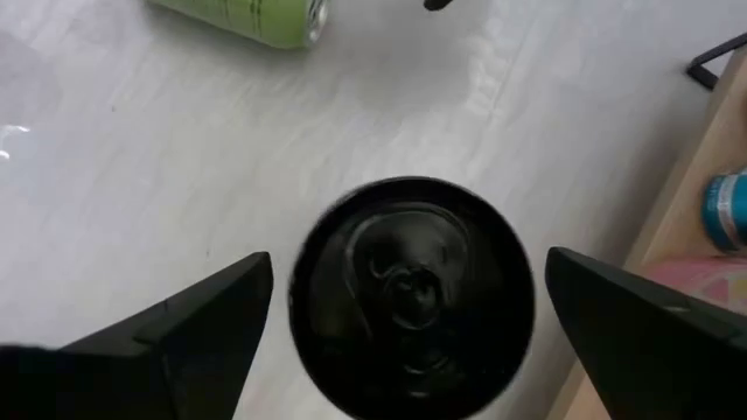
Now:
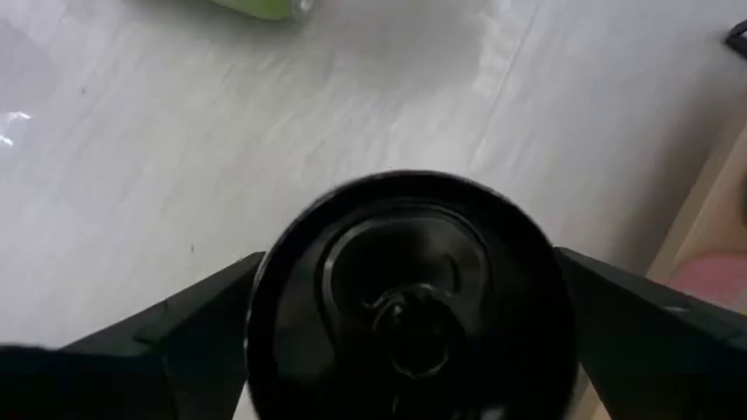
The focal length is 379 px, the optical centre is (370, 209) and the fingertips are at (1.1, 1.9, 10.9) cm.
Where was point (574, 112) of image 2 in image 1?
[558, 130]
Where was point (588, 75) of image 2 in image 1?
[571, 97]
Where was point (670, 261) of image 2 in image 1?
[639, 263]
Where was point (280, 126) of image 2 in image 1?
[290, 142]
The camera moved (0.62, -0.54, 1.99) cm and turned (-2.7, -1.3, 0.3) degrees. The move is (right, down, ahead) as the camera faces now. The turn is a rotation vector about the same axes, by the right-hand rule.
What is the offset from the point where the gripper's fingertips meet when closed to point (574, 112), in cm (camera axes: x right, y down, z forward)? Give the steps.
In image 1: (558, 130)
Lens distortion: small
Without the rotation = (558, 130) rotated by (2.7, 1.3, -0.3) degrees = (571, 109)
Disparity in x = 571 - 574 = -3 px, too small to triangulate
Depth by eye ~ 24.0 cm
Right of the camera ~ 13.1 cm
Down from the camera ~ -6.2 cm
From the fingertips = (right, down, depth) - fingertips = (13.1, -6.2, 24.0) - (1.1, 1.9, 10.9) = (12.0, -8.1, 13.1) cm
Between the fingers? no
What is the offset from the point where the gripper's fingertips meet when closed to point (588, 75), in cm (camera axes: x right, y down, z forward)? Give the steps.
In image 1: (571, 97)
Lens distortion: small
Without the rotation = (571, 97) rotated by (2.7, 1.3, -0.3) degrees = (585, 75)
Disparity in x = 585 - 588 = -3 px, too small to triangulate
Depth by eye ~ 24.2 cm
Right of the camera ~ 14.1 cm
Down from the camera ~ -8.7 cm
From the fingertips = (right, down, depth) - fingertips = (14.1, -8.7, 24.2) - (1.1, 1.9, 10.9) = (13.0, -10.6, 13.3) cm
Between the fingers? no
